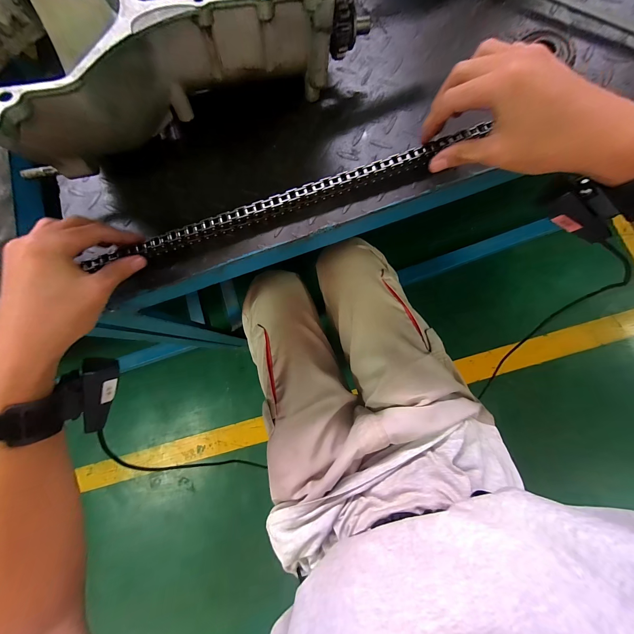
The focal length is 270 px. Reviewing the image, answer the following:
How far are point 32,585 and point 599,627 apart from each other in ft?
1.423

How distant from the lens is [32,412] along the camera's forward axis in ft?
0.721

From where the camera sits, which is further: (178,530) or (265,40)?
(178,530)

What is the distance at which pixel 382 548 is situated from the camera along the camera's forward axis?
318 millimetres

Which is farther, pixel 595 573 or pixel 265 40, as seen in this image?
pixel 265 40

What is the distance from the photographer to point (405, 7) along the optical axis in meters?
0.340

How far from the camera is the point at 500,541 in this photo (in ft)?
0.858

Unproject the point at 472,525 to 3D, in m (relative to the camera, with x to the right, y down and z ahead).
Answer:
(0.164, 0.220, 0.284)

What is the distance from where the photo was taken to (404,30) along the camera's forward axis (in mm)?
332

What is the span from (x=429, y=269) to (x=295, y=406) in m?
0.502

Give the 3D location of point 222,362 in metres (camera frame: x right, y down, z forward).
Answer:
(-0.332, 0.159, 0.952)

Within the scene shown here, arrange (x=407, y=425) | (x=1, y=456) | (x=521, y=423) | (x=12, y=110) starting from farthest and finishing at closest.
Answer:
1. (x=521, y=423)
2. (x=407, y=425)
3. (x=1, y=456)
4. (x=12, y=110)

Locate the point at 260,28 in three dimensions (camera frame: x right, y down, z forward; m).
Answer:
(-0.051, -0.260, 0.243)

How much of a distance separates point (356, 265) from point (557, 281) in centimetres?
77.2

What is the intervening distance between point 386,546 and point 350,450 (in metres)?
0.113

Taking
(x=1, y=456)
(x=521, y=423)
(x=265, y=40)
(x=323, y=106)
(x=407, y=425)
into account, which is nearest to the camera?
(x=1, y=456)

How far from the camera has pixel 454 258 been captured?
0.684m

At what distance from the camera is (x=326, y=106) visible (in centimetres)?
32.3

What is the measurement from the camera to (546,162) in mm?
220

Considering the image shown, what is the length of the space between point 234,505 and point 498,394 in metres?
0.952

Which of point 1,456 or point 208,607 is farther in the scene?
point 208,607

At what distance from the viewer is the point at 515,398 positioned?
2.828 ft

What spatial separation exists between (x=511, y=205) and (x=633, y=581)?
1.984ft
